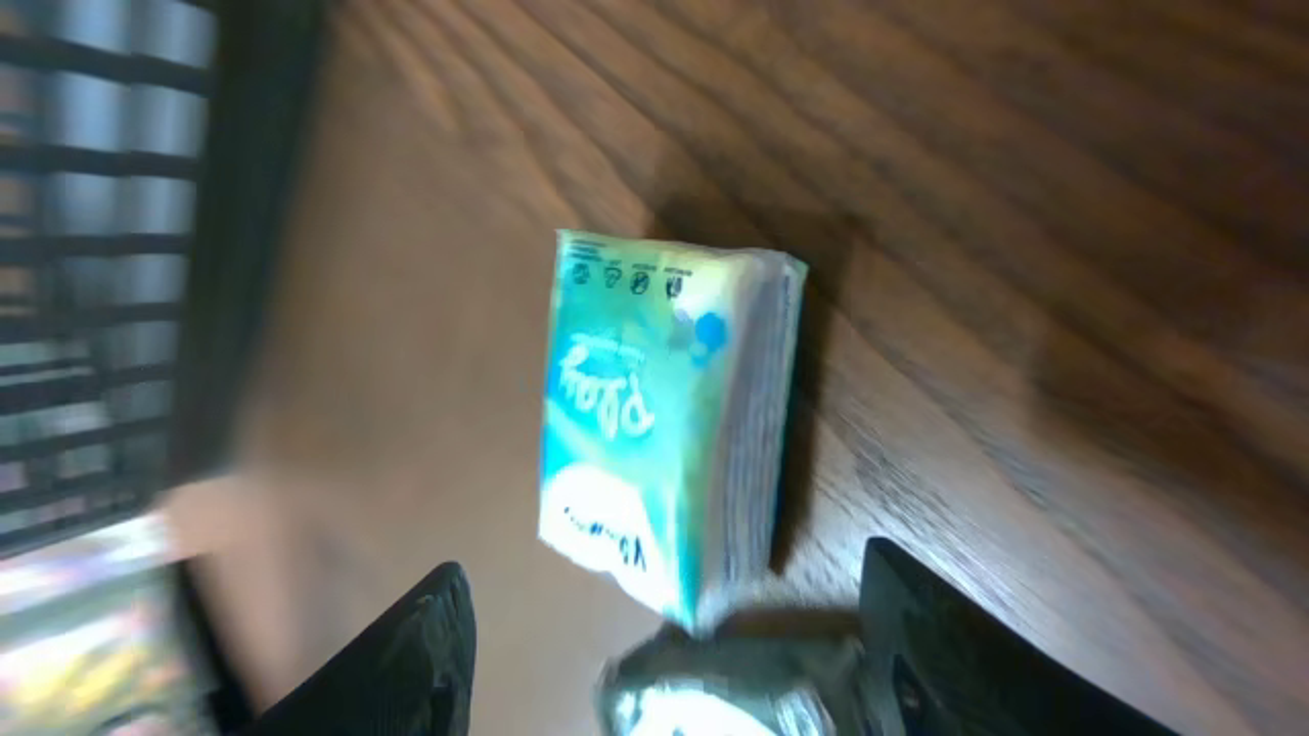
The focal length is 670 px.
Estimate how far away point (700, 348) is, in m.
0.12
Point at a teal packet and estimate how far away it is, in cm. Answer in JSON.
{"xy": [675, 313], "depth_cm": 12.1}
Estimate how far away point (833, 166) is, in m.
0.13
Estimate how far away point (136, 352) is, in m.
0.30
